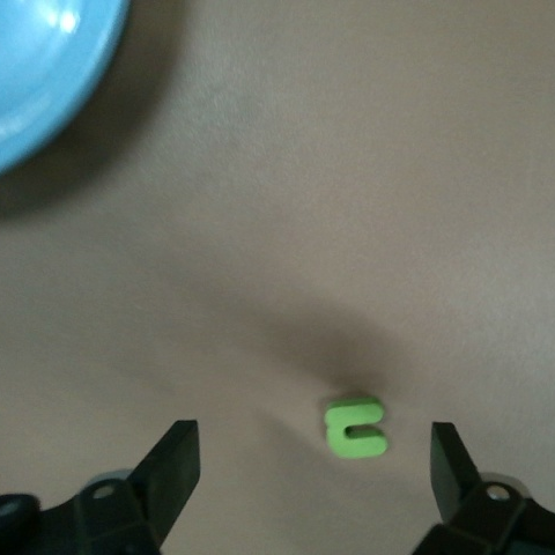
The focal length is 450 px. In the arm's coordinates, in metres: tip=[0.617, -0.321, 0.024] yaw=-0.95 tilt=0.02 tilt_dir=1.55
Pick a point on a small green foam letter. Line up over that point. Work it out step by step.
Small green foam letter: pixel (353, 438)
Going straight down, the gripper lands at: (319, 422)
Offset right in the picture ~ 0.014 m
Offset up in the picture ~ -0.004 m
Picture right, in the arm's axes = (cos(yaw), sin(yaw)) = (cos(-0.95), sin(-0.95)) = (0.582, -0.813)
Picture up, in the arm's axes = (-sin(yaw), cos(yaw)) = (0.813, 0.582)
Move = offset right * picture right + offset up * picture up = 0.014 * (0.582, -0.813) + (-0.004) * (0.813, 0.582) = (0.005, -0.014) m
Goal = tip + move = (0.617, -0.321) + (0.005, -0.014) = (0.622, -0.335) m
Distance to move = sqrt(0.005**2 + (-0.014)**2) = 0.015 m
Lined up already (within 0.02 m)? 0.015 < 0.02, so yes
